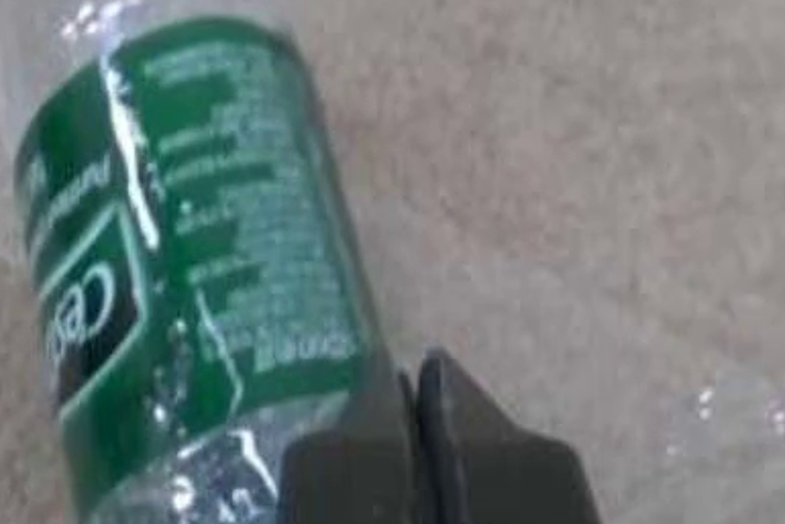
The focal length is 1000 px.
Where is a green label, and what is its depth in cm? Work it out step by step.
Position in the image: (198, 278)
Edges: (40, 294), (343, 213)
Apparent span = √((343 - 40)² + (294 - 213)²) = 314 px
Actual span ≈ 5.5 cm
Distance from the camera = focal length × actual span / apparent span = 1000 × 5.5 / 314 = 17.5 cm
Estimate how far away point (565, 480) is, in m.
0.117
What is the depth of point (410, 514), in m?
0.113
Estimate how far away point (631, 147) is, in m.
0.252
